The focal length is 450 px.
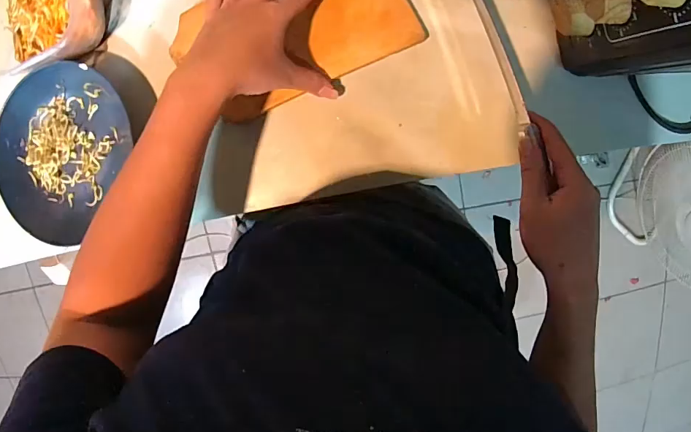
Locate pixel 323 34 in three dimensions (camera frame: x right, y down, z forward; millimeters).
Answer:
(-18, -174, 405)

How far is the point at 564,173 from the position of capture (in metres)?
0.333

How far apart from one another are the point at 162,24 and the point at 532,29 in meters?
0.384

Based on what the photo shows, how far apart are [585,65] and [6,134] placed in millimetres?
617

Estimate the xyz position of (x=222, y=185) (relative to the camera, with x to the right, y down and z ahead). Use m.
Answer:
(-0.126, -0.032, 0.453)

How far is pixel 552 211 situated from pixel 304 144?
9.52 inches

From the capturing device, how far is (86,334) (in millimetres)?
284

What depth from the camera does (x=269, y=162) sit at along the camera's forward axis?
44.7 centimetres

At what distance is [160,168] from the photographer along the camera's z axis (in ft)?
1.008

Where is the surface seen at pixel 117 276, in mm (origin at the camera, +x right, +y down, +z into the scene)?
(-166, 42, 296)

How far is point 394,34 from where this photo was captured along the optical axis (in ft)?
1.336

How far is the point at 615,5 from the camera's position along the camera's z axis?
268 mm

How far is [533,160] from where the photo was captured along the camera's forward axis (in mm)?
347

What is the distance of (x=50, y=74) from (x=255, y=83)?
0.253m

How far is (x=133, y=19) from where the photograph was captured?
0.416 metres

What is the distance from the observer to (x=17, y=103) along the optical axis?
1.283ft
